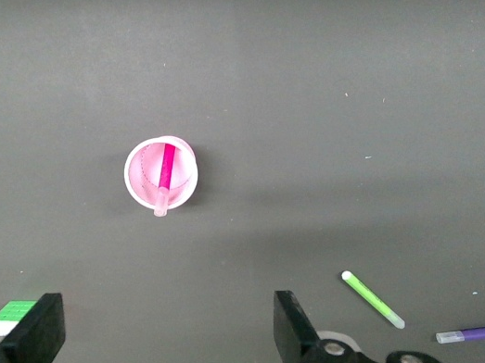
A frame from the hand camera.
**Question:** How far does the hand need to go straight ahead to be even with the pink marker at pixel (162, 203)?
**Answer:** 28.8 cm

**Question:** How far does the hand need to go straight ahead to be even with the pink cup at pixel (144, 187)?
**Answer:** 32.6 cm

**Question:** Compute the lateral displacement of the pink marker at pixel (162, 203) from the center of the fingertips.
**Answer:** 2.8 cm to the left

**Question:** How much do I need to move up or down, in my own frame, to center the gripper on the pink cup at pixel (144, 187)?
**Answer:** 2.3 cm up

**Question:** What side-to-side motion aligns the claw with the pink cup at pixel (144, 187)?
**Answer:** 5.6 cm to the left

